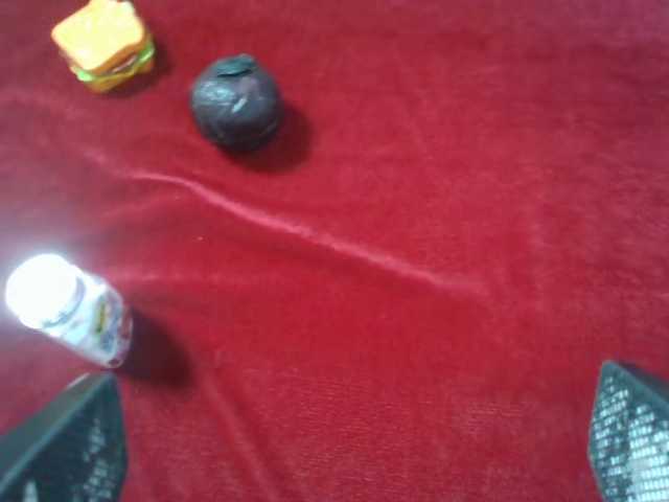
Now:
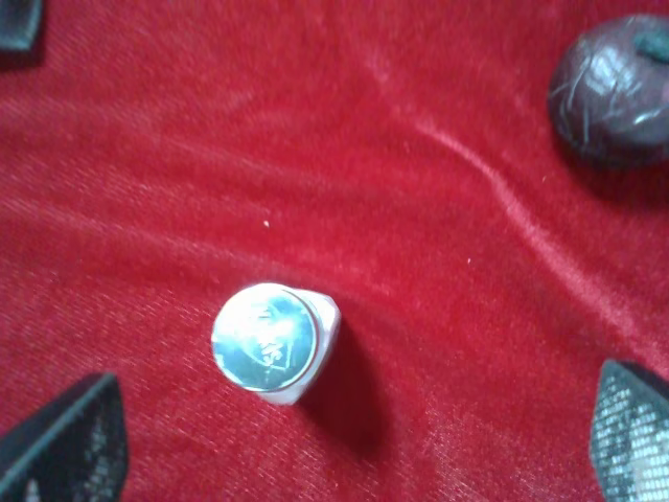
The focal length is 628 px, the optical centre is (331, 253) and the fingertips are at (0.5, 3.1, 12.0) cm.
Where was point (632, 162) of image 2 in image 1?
[256, 137]
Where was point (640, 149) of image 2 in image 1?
[248, 125]
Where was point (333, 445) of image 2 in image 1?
[157, 387]
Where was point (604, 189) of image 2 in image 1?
[261, 166]
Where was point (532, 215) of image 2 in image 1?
[226, 197]
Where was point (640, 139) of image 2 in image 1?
[243, 119]
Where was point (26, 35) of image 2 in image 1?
out of view
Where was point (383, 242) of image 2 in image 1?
[140, 250]
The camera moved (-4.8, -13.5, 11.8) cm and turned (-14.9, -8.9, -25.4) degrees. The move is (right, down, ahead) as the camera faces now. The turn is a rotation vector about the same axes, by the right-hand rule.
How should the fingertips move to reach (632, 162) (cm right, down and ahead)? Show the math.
Match in image 1: (256, 137)
Lens distortion: small
With the camera's turn undone = (256, 137) rotated by (14.9, 8.9, 25.4) degrees = (449, -41)
Disparity in y = -41 - 162 = -203 px
Pixels from centre = -41 - 253 = -294 px
Depth = (focal length * move down - pixels from centre * move ahead) / disparity = (628 * (-13.5) - (-294) * 11.8) / (-203) = (-8478 - (-3469.2)) / (-203) = -5008.8 / (-203) = 24.7 cm
Right of the camera ~ 11.7 cm
Down from the camera ~ -3.5 cm
Offset = (right, down, depth) - fingertips = (11.7, -3.5, 24.7) - (0.5, 3.1, 12.0) = (11.2, -6.6, 12.7) cm
Between the fingers? no
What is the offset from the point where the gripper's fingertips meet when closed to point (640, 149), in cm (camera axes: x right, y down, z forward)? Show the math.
Match in image 1: (248, 125)
Lens distortion: small
With the camera's turn undone = (248, 125) rotated by (14.9, 8.9, 25.4) degrees = (447, -58)
Disparity in y = -58 - 149 = -207 px
Pixels from centre = -58 - 253 = -311 px
Depth = (focal length * move down - pixels from centre * move ahead) / disparity = (628 * (-13.5) - (-311) * 11.8) / (-207) = (-8478 - (-3669.8)) / (-207) = -4808.2 / (-207) = 23.2 cm
Right of the camera ~ 11.2 cm
Down from the camera ~ -3.8 cm
Offset = (right, down, depth) - fingertips = (11.2, -3.8, 23.2) - (0.5, 3.1, 12.0) = (10.7, -6.9, 11.2) cm
Between the fingers? no
